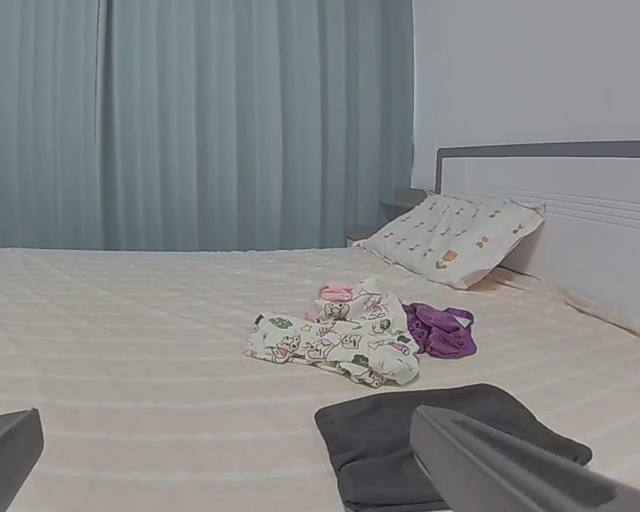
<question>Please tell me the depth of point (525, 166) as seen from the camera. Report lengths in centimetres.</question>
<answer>132.3 cm</answer>
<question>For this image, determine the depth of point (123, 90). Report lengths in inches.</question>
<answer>65.8 in</answer>
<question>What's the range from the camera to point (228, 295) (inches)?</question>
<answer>43.0 in</answer>
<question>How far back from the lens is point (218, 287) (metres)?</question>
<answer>1.159 m</answer>
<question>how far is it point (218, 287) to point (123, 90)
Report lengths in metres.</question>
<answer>1.216 m</answer>
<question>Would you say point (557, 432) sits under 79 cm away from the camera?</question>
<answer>yes</answer>
